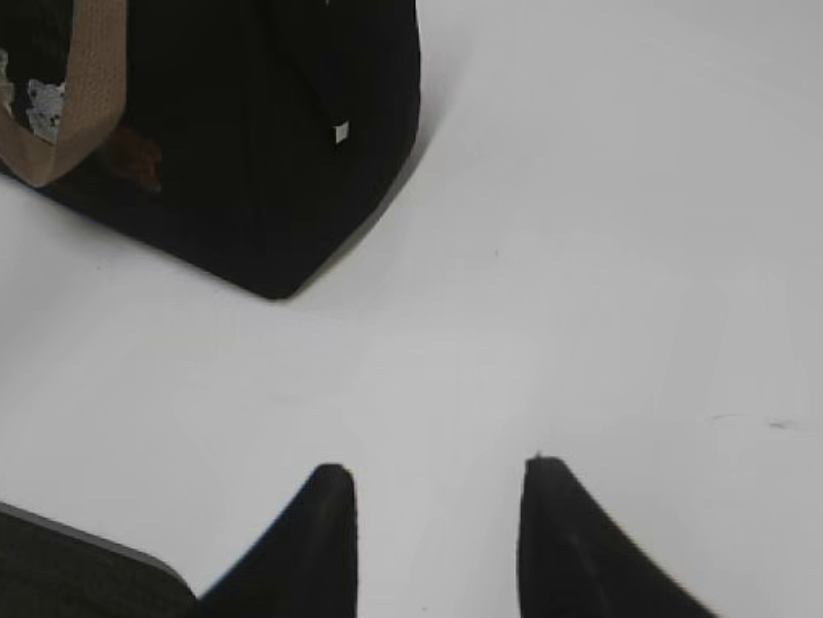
The small white tag seen at [340, 131] — how much sideways and how much up or down to line up in cm?

left by 4.4 and up by 1.3

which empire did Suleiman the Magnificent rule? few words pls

The Ottoman Empire

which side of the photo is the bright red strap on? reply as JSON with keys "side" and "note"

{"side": "left", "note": "the strap is tan, not bright red"}

Camera view: the bag seen at [253, 130] left or right of the gripper?

left

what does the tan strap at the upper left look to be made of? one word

Fabric

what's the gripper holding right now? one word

Nothing

